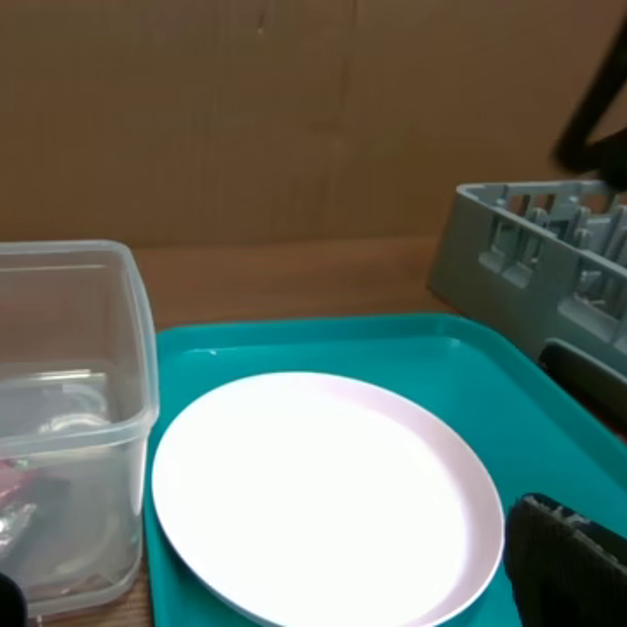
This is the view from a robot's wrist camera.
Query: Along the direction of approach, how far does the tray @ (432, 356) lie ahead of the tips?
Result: 12.9 in.
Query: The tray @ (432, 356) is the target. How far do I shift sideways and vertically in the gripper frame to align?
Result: Right by 6.2 in, down by 6.3 in.
